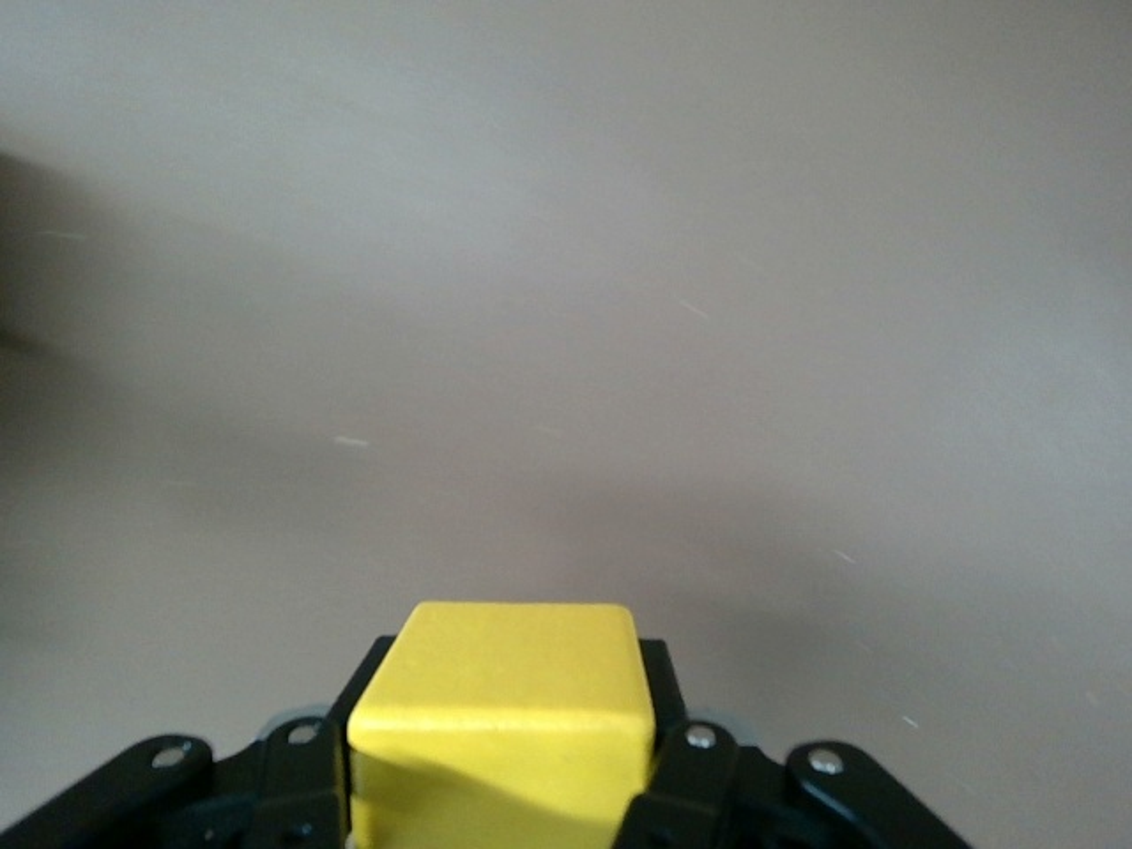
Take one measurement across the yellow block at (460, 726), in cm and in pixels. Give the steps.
Real size ≈ 5.2 cm
Opposite edges: (349, 726), (653, 726)
Size in the image = 653 − 349 = 304 px
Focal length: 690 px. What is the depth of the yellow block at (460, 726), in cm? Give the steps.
Distance from the camera = focal length × real size / size in the image = 690 × 5.2 / 304 = 11.8 cm
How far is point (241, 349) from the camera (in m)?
0.368
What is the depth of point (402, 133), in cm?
34.7
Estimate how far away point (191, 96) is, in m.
0.352
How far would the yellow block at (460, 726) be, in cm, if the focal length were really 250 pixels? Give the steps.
Distance from the camera = focal length × real size / size in the image = 250 × 5.2 / 304 = 4.3 cm
